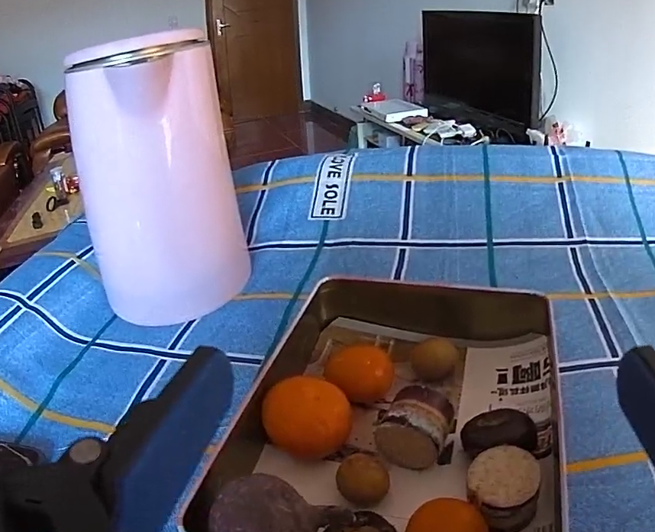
* **nearer the camera, the pink tin tray at (421, 288) or the purple-brown tuber at (265, 520):** the purple-brown tuber
* **depth at point (525, 133):** 152.2 cm
* **line length the pink electric kettle at (154, 177) to the purple-brown tuber at (265, 520):** 23.9 cm
* **measured depth of the pink electric kettle at (154, 177):** 31.3 cm
* **closer: point (304, 59) or point (460, 224):** point (460, 224)
* **dist point (460, 224) to the pink tin tray at (421, 288):** 15.3 cm
